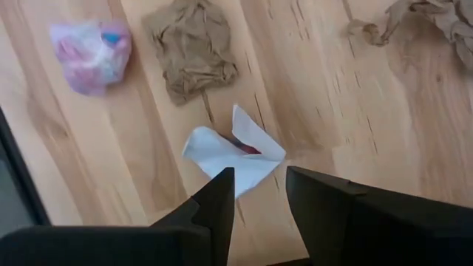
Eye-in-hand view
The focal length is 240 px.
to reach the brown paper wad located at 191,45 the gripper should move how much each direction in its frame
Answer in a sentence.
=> Along the gripper's own axes, the brown paper wad located at 191,45 is offset from the fingertips by 4.6 cm left, 5.5 cm up and 9.4 cm forward.
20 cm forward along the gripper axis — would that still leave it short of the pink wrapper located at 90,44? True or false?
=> False
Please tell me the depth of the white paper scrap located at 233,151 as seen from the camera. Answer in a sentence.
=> The camera sees the white paper scrap located at 233,151 at a depth of 18.9 cm.
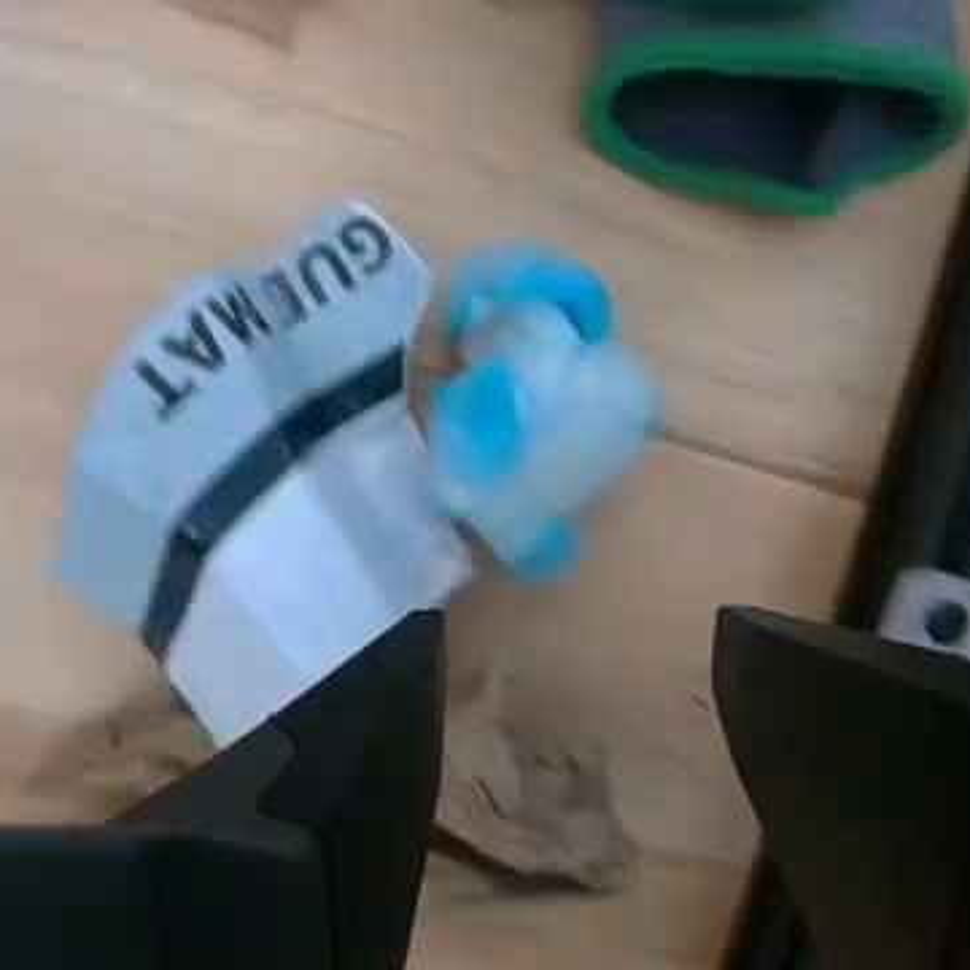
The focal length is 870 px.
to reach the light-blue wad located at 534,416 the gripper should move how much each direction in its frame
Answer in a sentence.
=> Along the gripper's own axes, the light-blue wad located at 534,416 is offset from the fingertips by 0.4 cm left, 1.2 cm up and 6.0 cm forward.
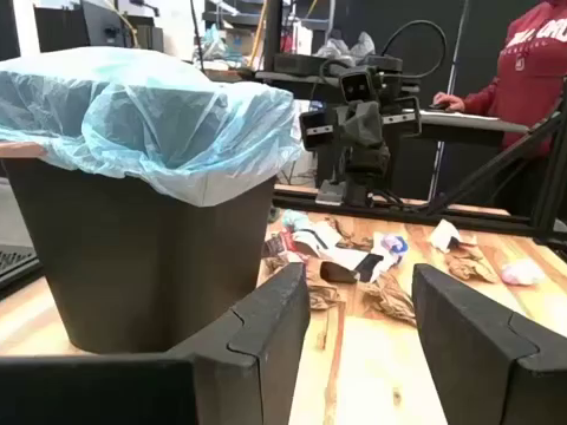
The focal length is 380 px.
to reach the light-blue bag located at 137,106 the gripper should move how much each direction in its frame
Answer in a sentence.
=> Along the gripper's own axes, the light-blue bag located at 137,106 is offset from the fingertips by 12.6 cm left, 4.0 cm up and 14.0 cm forward.
